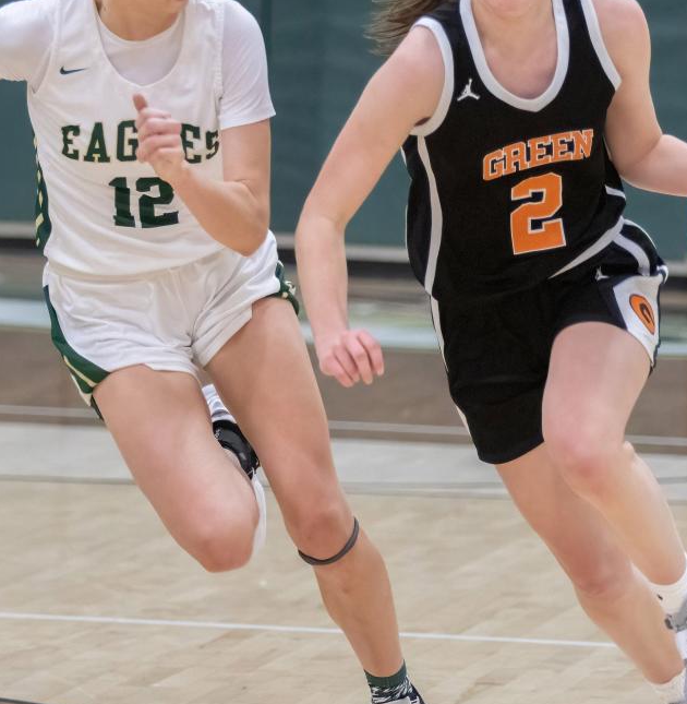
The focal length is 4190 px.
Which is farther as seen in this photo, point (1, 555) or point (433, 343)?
point (433, 343)

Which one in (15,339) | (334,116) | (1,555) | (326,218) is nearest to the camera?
(326,218)

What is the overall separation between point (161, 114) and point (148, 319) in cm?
92

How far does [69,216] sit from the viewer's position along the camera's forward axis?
8.12 meters

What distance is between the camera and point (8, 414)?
16518mm

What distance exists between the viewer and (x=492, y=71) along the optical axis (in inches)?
297

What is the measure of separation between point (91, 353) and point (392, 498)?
5513 mm

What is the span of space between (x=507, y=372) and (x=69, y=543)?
4.48 meters

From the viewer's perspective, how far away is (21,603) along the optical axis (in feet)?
35.0

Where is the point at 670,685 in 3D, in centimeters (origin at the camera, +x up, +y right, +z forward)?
(-62, 61, 781)

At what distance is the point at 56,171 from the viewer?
815 centimetres

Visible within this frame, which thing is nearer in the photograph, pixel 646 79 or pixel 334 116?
pixel 646 79

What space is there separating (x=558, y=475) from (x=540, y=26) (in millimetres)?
818

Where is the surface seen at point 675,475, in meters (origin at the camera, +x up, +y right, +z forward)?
(-0.42, 1.13, 14.29)

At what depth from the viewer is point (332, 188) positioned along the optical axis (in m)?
7.31

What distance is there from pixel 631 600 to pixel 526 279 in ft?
2.03

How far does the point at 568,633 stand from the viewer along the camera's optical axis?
10247mm

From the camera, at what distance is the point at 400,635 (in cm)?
1022

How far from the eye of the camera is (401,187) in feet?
90.5

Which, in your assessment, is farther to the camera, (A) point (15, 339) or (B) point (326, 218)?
(A) point (15, 339)

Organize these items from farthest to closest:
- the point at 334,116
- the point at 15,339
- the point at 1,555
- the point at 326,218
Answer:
the point at 334,116, the point at 15,339, the point at 1,555, the point at 326,218

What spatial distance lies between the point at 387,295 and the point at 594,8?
17.9 meters

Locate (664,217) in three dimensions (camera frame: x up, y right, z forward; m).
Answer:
(0.86, 2.05, 26.74)
